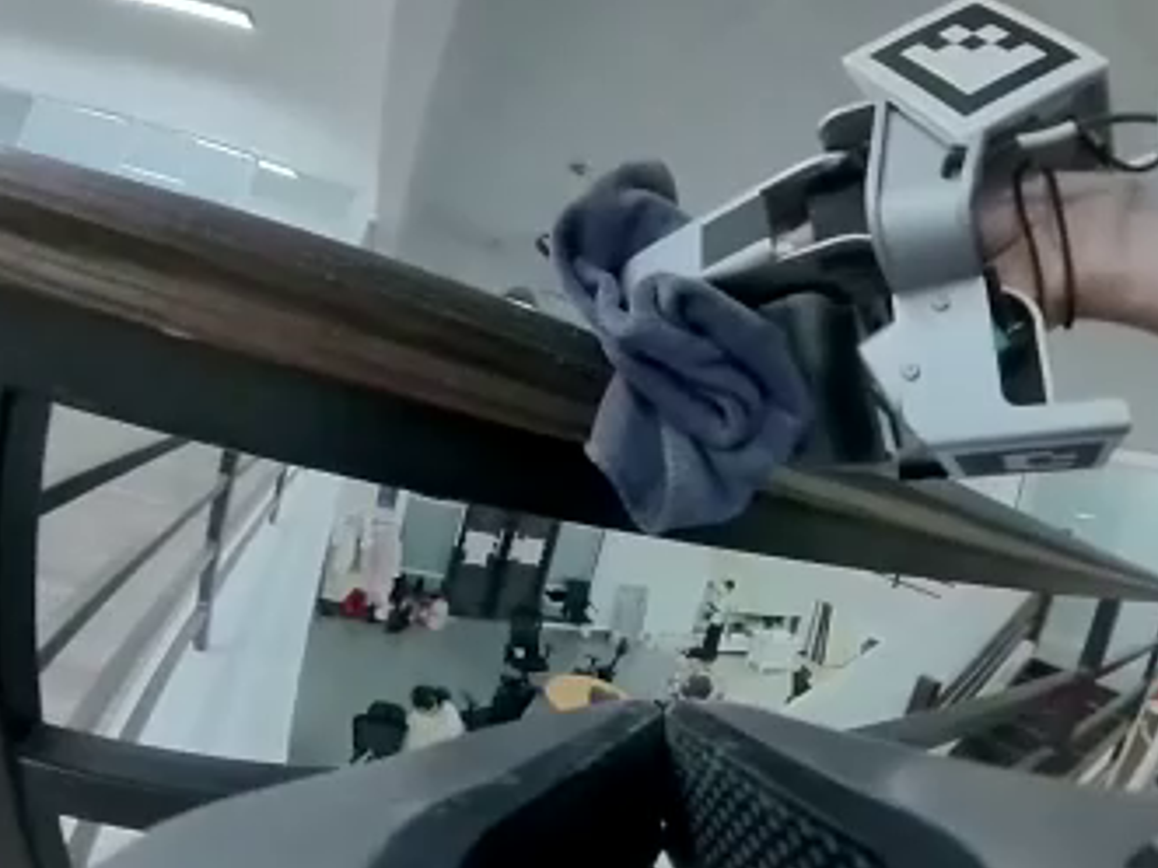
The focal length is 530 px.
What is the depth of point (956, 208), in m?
0.135
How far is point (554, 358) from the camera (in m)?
0.210
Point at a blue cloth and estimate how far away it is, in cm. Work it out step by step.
Pixel: (704, 411)
Opposite edges: (563, 218), (755, 494)
Apparent size = √((755 - 563)² + (494 - 218)²) = 336 px
Actual size ≈ 13.8 cm
Distance from the camera = focal length × actual size / apparent size = 530 × 13.8 / 336 = 21.8 cm
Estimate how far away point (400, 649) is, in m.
6.765
